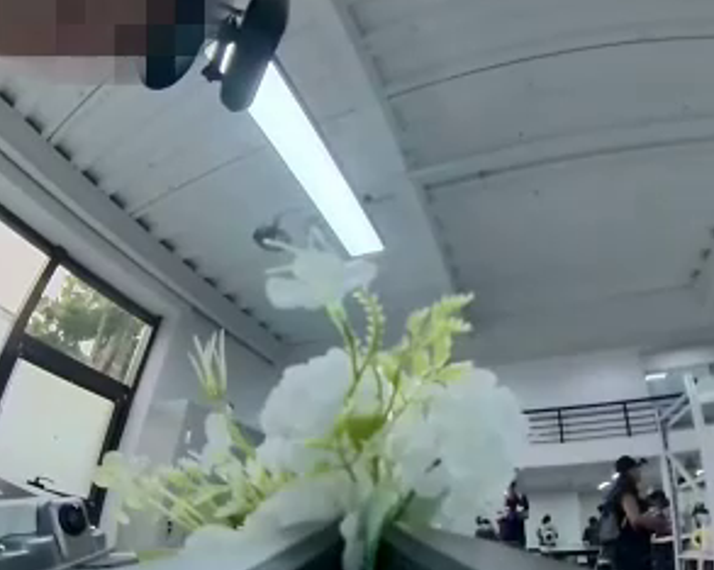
**Question:** Which lies at a shorter distance from the camera: the point at (x=135, y=235) or the point at (x=598, y=37)?
**Answer:** The point at (x=598, y=37).

**Question:** Which lies at a shorter distance from the camera: the point at (x=64, y=210) or the point at (x=244, y=371)?
**Answer:** The point at (x=64, y=210).

**Question:** Which lies at a shorter distance from the camera: the point at (x=427, y=183) or the point at (x=159, y=218)?
**Answer:** The point at (x=427, y=183).

**Question:** How far does the camera sit from the point at (x=417, y=120)?
**Answer:** 173 centimetres.

**Question:** What's the 3D distance the point at (x=417, y=120) to the point at (x=159, y=218)?
**Answer:** 182 centimetres.

**Question:** Estimate the distance that separates the point at (x=244, y=371) and the point at (x=135, y=235).
**Answer:** 157 centimetres.

